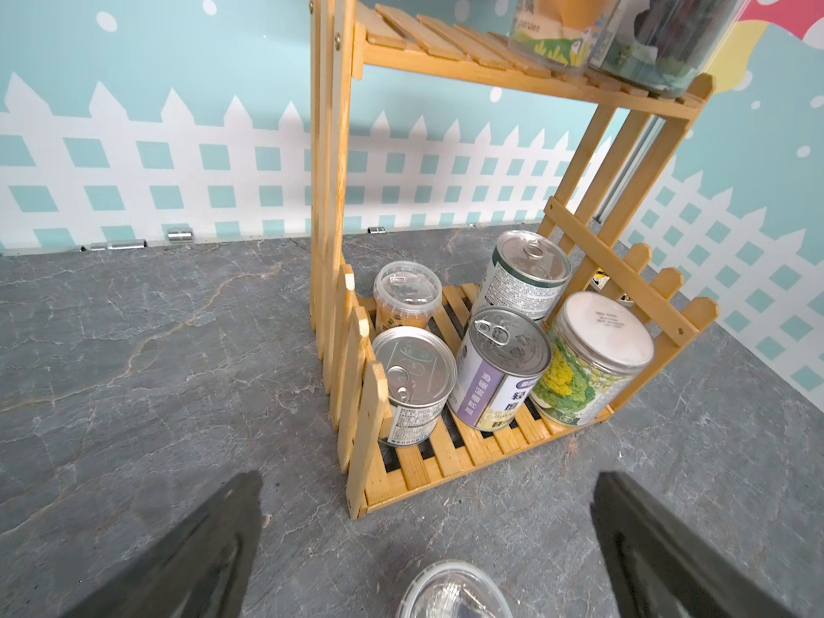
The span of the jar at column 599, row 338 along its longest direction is 12 cm.
